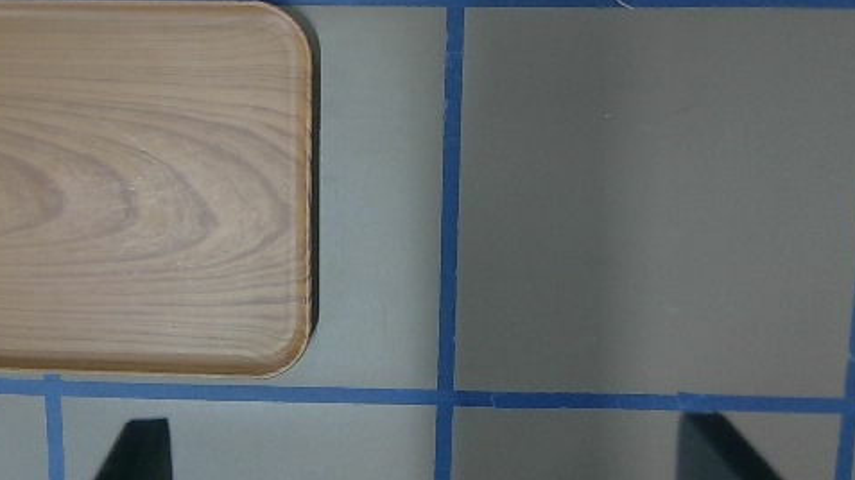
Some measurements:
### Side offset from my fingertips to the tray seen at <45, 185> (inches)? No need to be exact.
left 8 in

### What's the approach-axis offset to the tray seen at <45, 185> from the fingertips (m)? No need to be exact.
0.33 m

